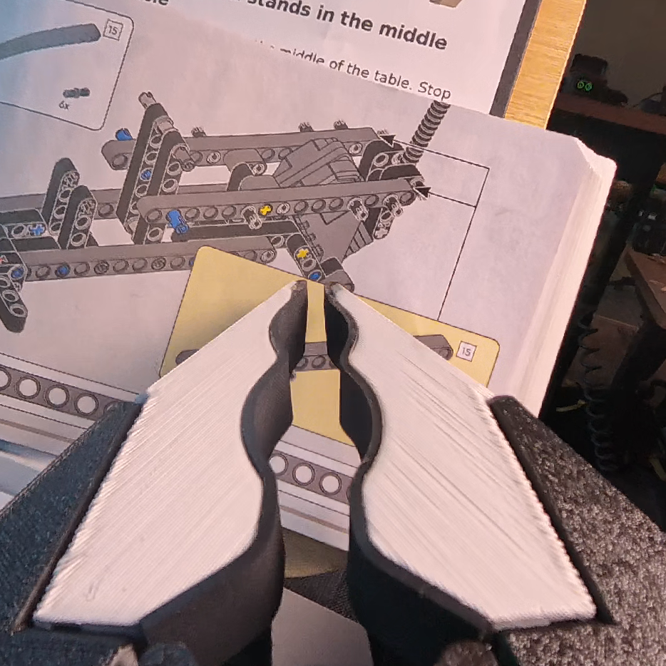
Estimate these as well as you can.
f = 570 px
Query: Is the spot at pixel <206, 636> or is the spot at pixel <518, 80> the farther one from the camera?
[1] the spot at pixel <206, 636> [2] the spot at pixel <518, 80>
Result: [2] the spot at pixel <518, 80>
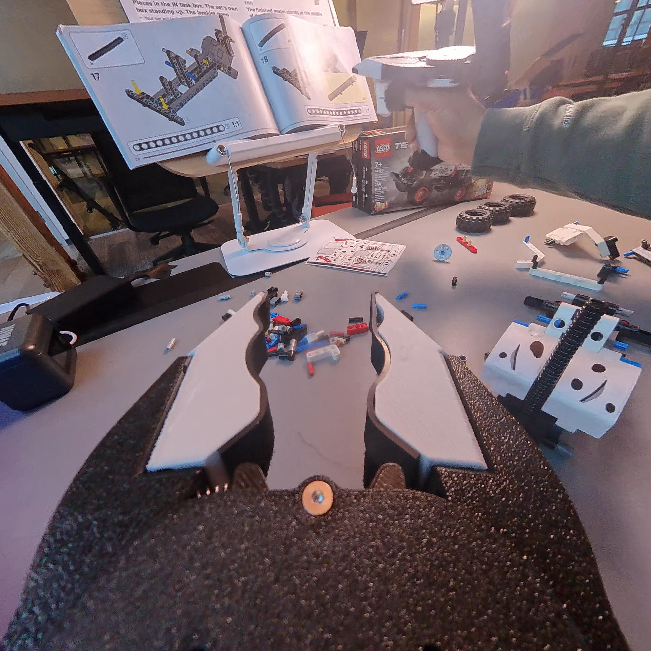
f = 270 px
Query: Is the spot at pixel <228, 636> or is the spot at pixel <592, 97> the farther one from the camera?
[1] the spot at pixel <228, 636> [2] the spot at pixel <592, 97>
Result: [2] the spot at pixel <592, 97>
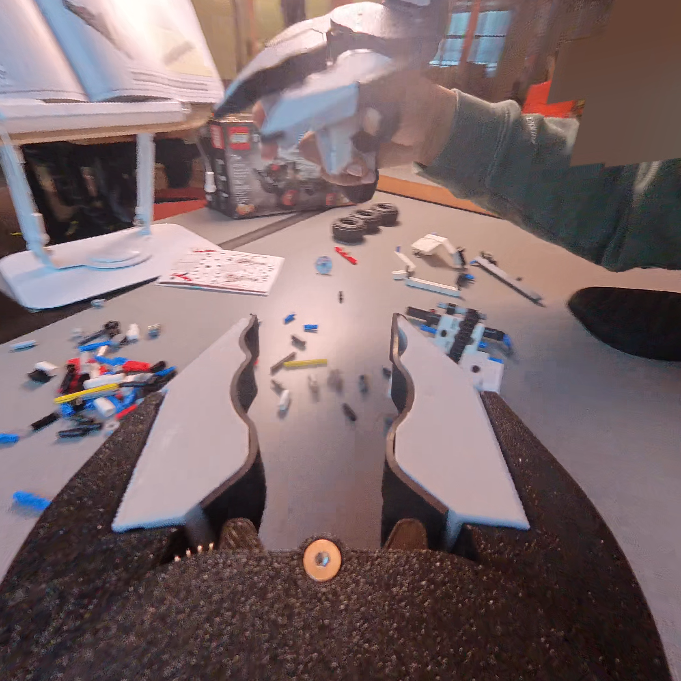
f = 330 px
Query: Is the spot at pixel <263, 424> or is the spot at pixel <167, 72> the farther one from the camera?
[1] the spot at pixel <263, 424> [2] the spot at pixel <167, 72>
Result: [2] the spot at pixel <167, 72>
